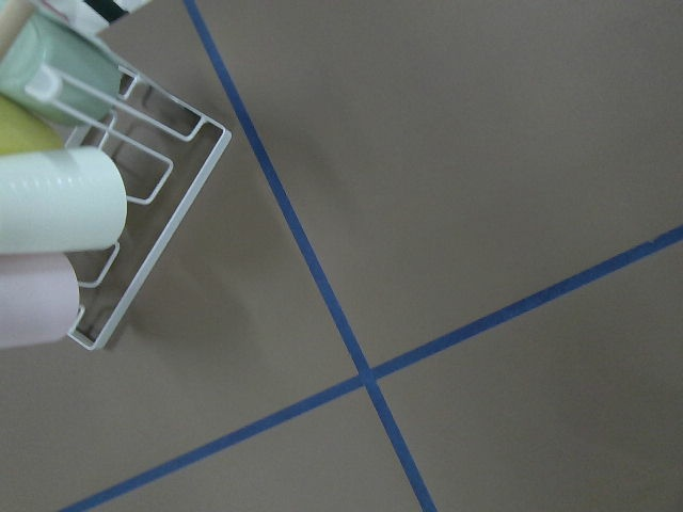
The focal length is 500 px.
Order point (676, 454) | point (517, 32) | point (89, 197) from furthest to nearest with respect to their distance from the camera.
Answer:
1. point (517, 32)
2. point (676, 454)
3. point (89, 197)

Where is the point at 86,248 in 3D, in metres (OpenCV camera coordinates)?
(-0.175, -0.007, 0.341)

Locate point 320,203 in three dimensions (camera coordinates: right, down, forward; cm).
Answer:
(-1.8, -4.6, 41.1)

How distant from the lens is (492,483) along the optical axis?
0.369 metres

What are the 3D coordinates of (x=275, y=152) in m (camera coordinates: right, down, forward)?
(-0.056, -0.091, 0.422)

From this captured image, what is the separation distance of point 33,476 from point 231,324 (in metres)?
0.231

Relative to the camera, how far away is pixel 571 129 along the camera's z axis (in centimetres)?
37.8

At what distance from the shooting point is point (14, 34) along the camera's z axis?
28.7 cm

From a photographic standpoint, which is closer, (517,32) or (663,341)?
(663,341)

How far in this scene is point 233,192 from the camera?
426 mm

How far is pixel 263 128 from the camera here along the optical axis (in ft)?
1.396

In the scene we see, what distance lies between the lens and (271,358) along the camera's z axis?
408 mm

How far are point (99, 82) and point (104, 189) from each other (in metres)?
0.078

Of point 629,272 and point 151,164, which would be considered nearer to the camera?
point 629,272

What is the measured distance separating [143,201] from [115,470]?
234mm

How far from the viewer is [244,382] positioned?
0.411m

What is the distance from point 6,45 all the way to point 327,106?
0.224 metres

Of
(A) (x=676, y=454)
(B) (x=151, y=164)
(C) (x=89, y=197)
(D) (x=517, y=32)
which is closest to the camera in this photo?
(C) (x=89, y=197)

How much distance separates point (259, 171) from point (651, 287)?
1.036 feet

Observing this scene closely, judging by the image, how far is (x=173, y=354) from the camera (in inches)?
16.74

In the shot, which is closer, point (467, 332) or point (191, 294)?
point (467, 332)

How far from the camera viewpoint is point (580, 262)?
0.369 m

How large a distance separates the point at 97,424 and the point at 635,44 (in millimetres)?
537
